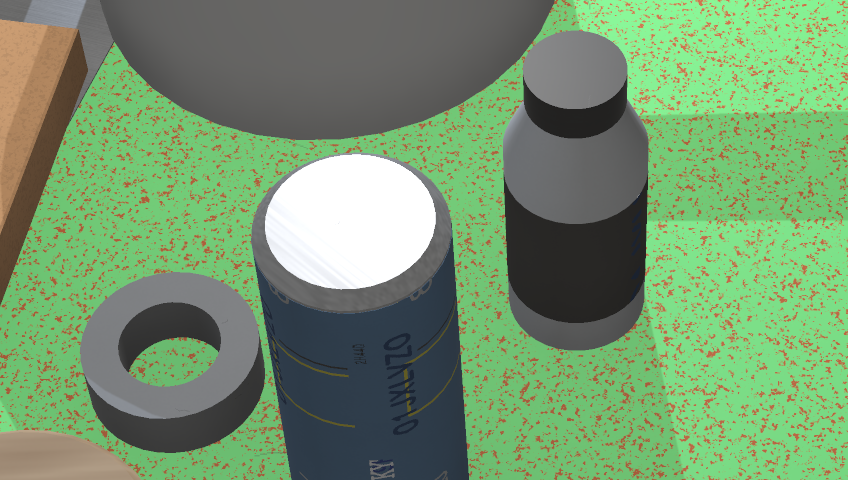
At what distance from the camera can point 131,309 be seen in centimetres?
80.5

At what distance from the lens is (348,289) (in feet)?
2.173

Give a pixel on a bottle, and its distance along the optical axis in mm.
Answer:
(576, 195), 750 mm

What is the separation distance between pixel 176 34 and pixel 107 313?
10.0cm

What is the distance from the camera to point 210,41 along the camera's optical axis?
32.98 inches

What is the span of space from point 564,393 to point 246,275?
0.370 feet

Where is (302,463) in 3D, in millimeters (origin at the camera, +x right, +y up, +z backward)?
(-35, -64, -737)

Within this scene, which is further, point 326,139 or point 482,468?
point 326,139

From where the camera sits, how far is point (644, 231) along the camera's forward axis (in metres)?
0.786

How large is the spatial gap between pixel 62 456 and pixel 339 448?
0.102 meters

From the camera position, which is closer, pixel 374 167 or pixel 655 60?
pixel 374 167

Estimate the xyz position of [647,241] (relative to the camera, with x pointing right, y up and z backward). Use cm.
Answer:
(7.3, 0.0, -83.6)

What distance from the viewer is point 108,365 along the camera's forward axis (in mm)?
793

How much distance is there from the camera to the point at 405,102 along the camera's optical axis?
86.0 centimetres

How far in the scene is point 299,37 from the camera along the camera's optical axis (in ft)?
2.708

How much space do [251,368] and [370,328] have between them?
0.416 feet

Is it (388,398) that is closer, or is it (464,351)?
(388,398)

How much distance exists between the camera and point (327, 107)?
854mm
